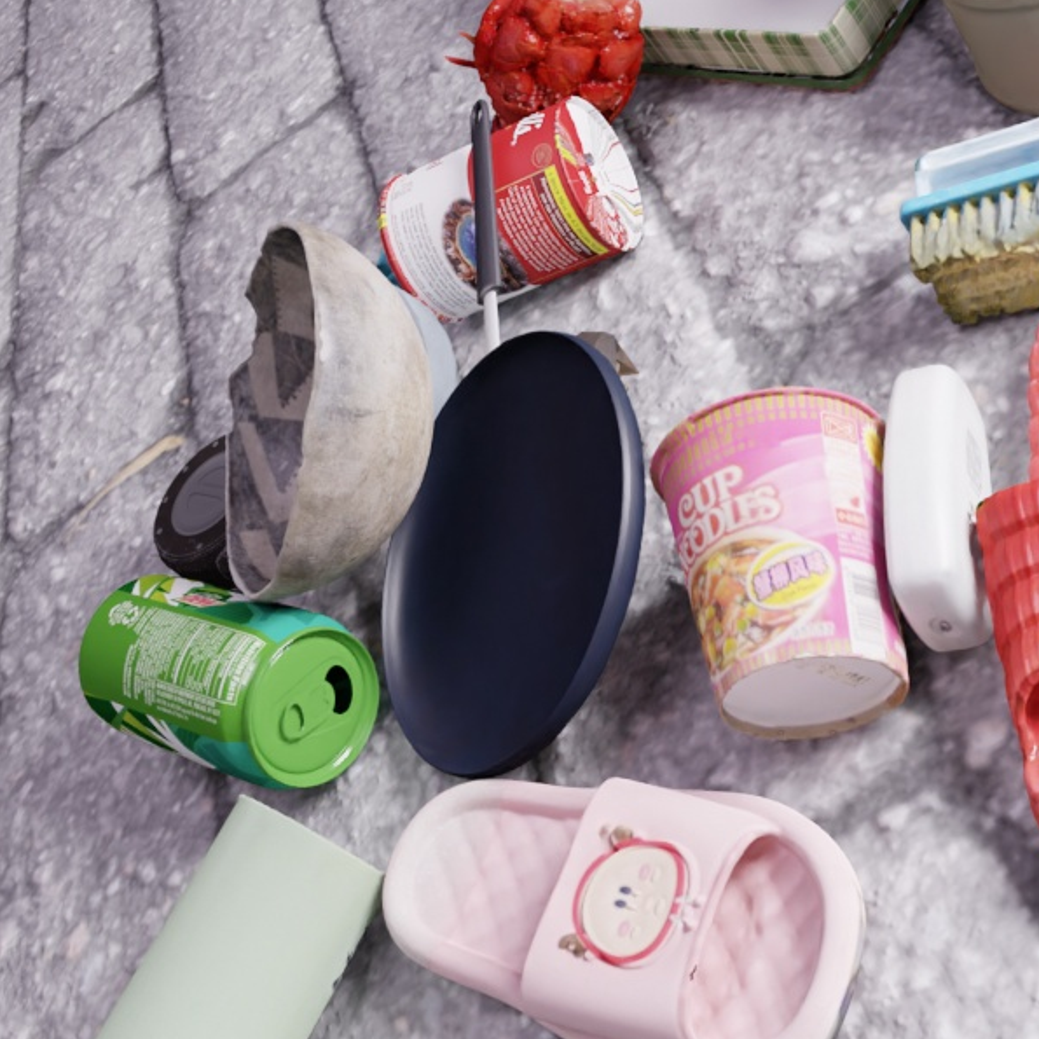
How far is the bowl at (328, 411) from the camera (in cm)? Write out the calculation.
Endpoints: (326, 231), (254, 600)
Real size ≈ 17.8 cm
Size in pixels = sqrt((326 - 254)^2 + (600 - 231)^2) = 376 px
Focal length ≈ 1600 px
Distance = focal length * real size / size in pixels = 1600 * 17.8 / 376 = 75.7 cm
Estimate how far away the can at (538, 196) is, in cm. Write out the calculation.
Endpoints: (381, 266), (630, 159)
Real size ≈ 14.6 cm
Size in pixels = sqrt((630 - 381)^2 + (266 - 159)^2) = 271 px
Distance = focal length * real size / size in pixels = 1600 * 14.6 / 271 = 86.2 cm
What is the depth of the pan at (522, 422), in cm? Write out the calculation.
Endpoints: (484, 103), (458, 775)
Real size ≈ 31.3 cm
Size in pixels = sqrt((484 - 458)^2 + (775 - 103)^2) = 673 px
Distance = focal length * real size / size in pixels = 1600 * 31.3 / 673 = 74.4 cm
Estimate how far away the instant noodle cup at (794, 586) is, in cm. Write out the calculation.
Endpoints: (779, 387), (779, 739)
Real size ≈ 13.5 cm
Size in pixels = 739 - 387 = 352 px
Distance = focal length * real size / size in pixels = 1600 * 13.5 / 352 = 61.4 cm
